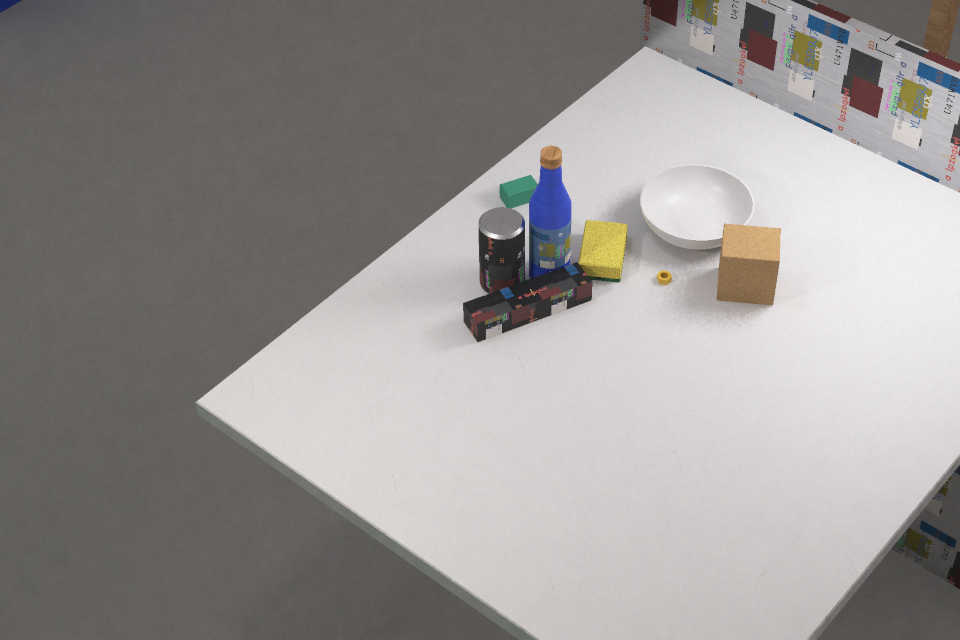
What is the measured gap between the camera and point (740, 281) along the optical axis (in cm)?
233.9

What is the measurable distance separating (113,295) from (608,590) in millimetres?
1930

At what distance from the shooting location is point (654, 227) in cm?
241.4

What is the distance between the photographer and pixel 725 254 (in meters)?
2.31

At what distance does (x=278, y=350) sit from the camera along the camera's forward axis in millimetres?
2321

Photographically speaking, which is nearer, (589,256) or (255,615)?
(589,256)

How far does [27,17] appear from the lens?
439.0 centimetres

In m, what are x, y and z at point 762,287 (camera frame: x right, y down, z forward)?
(0.401, -0.046, 2.341)

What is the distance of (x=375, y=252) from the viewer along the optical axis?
3.73 metres

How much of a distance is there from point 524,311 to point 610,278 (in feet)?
0.51

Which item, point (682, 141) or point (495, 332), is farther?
point (682, 141)

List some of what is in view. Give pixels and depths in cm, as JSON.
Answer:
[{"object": "bottle", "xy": [549, 217], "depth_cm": 229.8}]

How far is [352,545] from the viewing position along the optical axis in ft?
10.39

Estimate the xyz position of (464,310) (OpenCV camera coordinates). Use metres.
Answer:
(-0.022, -0.013, 2.331)

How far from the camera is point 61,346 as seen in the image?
3.55 m

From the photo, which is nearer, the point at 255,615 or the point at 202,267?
the point at 255,615

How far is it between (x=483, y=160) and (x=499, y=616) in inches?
81.60

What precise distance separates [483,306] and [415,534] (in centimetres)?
37.8
